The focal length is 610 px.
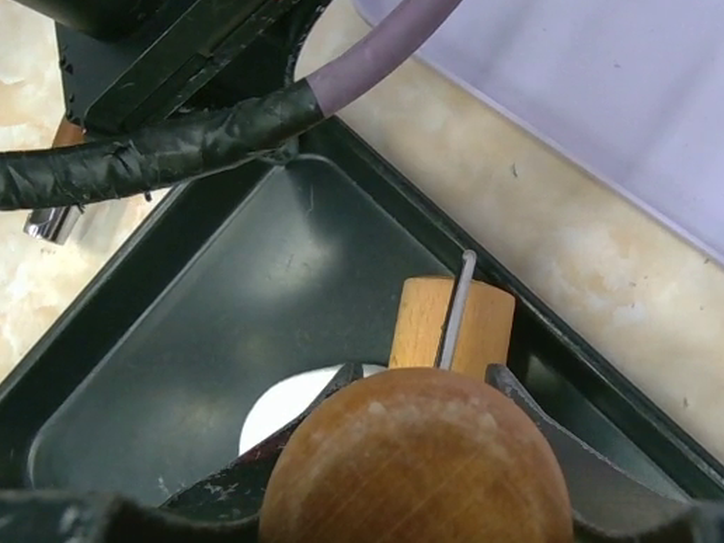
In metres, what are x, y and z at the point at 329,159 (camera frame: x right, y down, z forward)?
(-0.014, -0.050, 0.278)

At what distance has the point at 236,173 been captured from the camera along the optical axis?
28.2 centimetres

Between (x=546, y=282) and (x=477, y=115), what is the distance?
0.256 ft

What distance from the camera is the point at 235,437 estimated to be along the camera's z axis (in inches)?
10.71

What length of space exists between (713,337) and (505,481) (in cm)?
18.4

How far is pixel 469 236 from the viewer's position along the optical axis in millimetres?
227

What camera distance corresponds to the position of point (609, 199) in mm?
231

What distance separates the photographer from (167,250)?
287mm

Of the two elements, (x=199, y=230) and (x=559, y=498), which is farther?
(x=199, y=230)

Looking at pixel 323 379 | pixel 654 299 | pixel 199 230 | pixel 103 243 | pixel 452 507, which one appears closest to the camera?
pixel 452 507

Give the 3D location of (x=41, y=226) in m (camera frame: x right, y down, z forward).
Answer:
(-0.144, -0.020, 0.298)

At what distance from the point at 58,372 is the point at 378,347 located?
151 millimetres

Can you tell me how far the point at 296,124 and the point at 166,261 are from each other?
8.05 inches

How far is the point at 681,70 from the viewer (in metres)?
0.229

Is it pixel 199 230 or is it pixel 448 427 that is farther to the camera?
pixel 199 230

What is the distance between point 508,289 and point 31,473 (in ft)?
0.800

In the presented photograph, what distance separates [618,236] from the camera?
0.748 ft

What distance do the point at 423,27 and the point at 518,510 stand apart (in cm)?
7.5

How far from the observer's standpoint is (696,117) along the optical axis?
224mm

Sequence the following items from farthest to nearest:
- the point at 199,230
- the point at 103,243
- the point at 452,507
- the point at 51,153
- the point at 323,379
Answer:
the point at 103,243, the point at 199,230, the point at 323,379, the point at 51,153, the point at 452,507

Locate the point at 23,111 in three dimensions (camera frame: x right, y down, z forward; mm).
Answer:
(-176, -84, 348)

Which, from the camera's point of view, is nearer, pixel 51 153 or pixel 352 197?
pixel 51 153

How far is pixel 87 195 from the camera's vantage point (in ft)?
0.329
